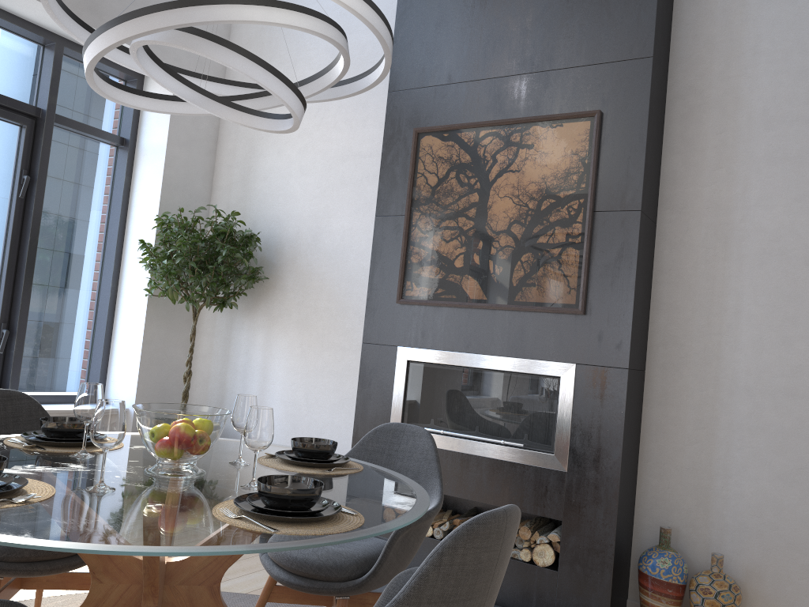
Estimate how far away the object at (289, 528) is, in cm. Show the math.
Endpoints: (216, 517), (364, 520)
True span ≈ 35.7 cm
Apparent span = √((364 - 216)² + (520 - 517)²) = 148 px
Focal length ≈ 700 px
Depth = focal length × true span / apparent span = 700 × 35.7 / 148 = 168.9 cm
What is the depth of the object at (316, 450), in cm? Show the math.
Endpoints: (276, 452), (349, 458)
True span ≈ 24.9 cm
Apparent span = √((349 - 276)² + (458 - 452)²) = 73 px
Depth = focal length × true span / apparent span = 700 × 24.9 / 73 = 238.8 cm
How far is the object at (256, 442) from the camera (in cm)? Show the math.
Endpoints: (262, 406), (251, 491)
True span ≈ 23.7 cm
Apparent span = √((262 - 251)² + (491 - 406)²) = 86 px
Depth = focal length × true span / apparent span = 700 × 23.7 / 86 = 192.9 cm
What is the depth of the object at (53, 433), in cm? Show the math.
Endpoints: (22, 433), (84, 432)
True span ≈ 20.7 cm
Apparent span = √((84 - 22)² + (433 - 432)²) = 62 px
Depth = focal length × true span / apparent span = 700 × 20.7 / 62 = 233.7 cm
